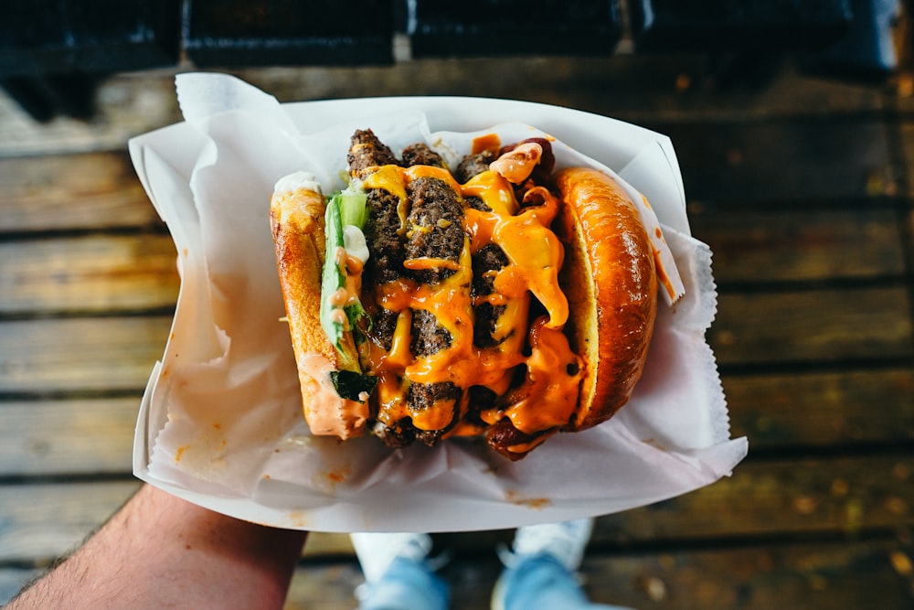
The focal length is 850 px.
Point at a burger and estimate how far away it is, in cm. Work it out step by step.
Location: (465, 294)
Endpoints: (281, 285), (654, 302)
Span in the image = sqrt((654 - 281)^2 + (302 - 285)^2) = 373 px
Actual span: about 11.8 cm
Distance = focal length * actual span / span in the image = 850 * 11.8 / 373 = 26.9 cm
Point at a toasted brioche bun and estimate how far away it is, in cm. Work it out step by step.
Location: (605, 290)
Endpoints: (596, 169), (612, 414)
Span in the image = sqrt((612 - 596)^2 + (414 - 169)^2) = 246 px
Actual span: about 7.7 cm
Distance = focal length * actual span / span in the image = 850 * 7.7 / 246 = 26.6 cm
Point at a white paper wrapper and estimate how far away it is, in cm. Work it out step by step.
Location: (253, 371)
Endpoints: (180, 271), (742, 440)
Span in the image = sqrt((742 - 180)^2 + (440 - 271)^2) = 587 px
Actual span: about 20.7 cm
Distance = focal length * actual span / span in the image = 850 * 20.7 / 587 = 30.0 cm
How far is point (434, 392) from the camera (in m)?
0.266
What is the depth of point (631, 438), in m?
0.309
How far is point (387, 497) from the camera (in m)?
0.303
